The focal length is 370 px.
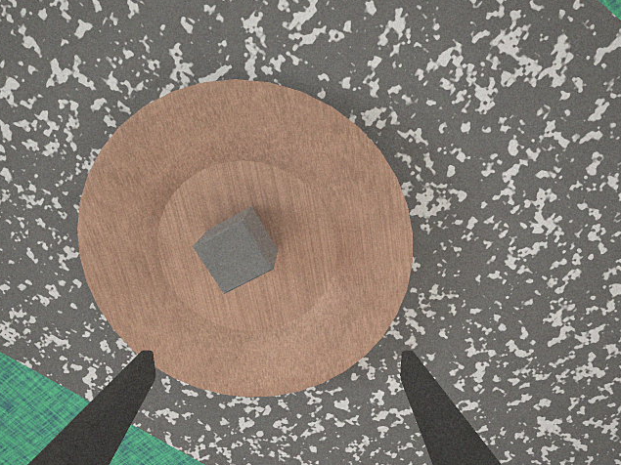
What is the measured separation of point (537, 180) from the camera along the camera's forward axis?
0.21 m

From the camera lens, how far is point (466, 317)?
0.782 ft

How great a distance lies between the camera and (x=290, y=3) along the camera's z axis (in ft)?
0.61

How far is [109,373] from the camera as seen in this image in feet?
0.83

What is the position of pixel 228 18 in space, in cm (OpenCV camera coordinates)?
(-4.2, -11.0, 18.7)

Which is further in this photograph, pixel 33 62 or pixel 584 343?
pixel 584 343

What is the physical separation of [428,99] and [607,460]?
0.933ft

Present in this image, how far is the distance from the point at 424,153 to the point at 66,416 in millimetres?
307

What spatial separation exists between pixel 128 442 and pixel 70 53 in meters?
0.27

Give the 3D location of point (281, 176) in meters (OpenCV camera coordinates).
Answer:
(-0.017, -0.032, 0.207)

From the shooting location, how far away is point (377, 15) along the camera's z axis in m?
0.19

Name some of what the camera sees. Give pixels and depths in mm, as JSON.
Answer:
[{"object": "block", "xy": [237, 250], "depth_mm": 188}, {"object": "plate", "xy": [298, 203], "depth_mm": 212}]

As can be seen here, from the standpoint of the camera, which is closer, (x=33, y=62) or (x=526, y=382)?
(x=33, y=62)

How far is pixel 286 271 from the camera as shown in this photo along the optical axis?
225 millimetres

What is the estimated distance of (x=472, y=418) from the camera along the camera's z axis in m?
0.26

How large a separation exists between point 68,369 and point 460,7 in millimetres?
327

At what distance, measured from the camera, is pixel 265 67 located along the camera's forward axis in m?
0.19
